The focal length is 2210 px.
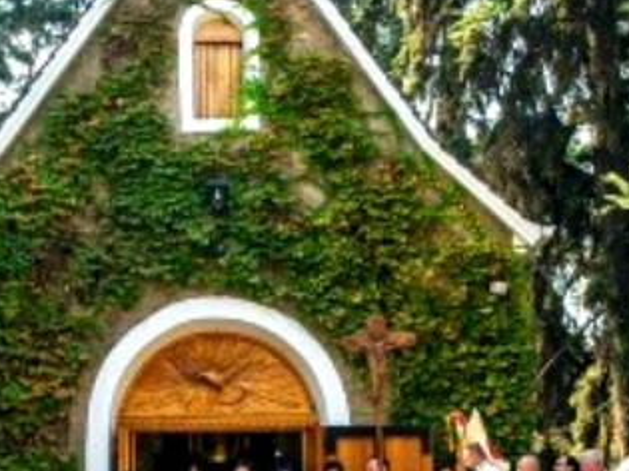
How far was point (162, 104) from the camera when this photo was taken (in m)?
21.1

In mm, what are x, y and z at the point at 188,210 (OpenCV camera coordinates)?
(-1182, -234, 20722)

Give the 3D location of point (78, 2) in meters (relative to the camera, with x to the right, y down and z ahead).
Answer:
(-3.74, -3.69, 34.92)

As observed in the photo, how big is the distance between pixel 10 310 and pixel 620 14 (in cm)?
1018

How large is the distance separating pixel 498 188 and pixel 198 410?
26.6ft

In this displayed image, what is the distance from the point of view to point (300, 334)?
20.6 metres

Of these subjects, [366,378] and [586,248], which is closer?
[366,378]

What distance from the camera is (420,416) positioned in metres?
20.6

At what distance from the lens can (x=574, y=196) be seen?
27.9 metres

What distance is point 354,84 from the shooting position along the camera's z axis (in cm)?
2119

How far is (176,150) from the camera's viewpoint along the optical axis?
20987 millimetres

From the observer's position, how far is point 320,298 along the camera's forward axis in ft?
67.6

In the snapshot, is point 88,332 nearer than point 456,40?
Yes

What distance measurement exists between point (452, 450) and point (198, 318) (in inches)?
104

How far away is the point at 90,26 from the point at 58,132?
1071 millimetres

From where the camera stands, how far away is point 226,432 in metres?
22.9

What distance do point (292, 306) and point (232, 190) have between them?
4.11ft

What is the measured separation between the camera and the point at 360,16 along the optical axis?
29.2 m

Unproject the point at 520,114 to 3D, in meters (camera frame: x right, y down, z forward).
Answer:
(2.56, -1.51, 27.65)

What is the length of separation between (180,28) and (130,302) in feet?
9.01

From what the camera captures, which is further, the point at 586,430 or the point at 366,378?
the point at 586,430
